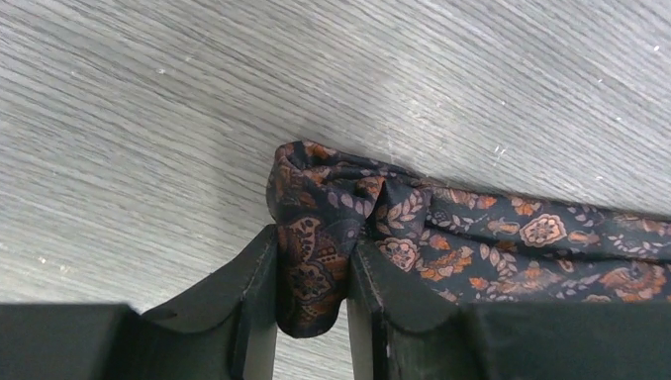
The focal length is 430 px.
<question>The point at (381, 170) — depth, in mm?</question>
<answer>151 millimeters</answer>
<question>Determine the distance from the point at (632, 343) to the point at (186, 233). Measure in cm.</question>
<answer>14.5 centimeters</answer>
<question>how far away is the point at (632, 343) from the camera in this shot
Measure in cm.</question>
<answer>3.3 centimeters</answer>
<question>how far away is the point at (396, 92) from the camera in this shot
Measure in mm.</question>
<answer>146 millimeters</answer>
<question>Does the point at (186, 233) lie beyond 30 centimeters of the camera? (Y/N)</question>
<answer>N</answer>
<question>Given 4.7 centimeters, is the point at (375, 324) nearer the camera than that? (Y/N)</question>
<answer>N</answer>
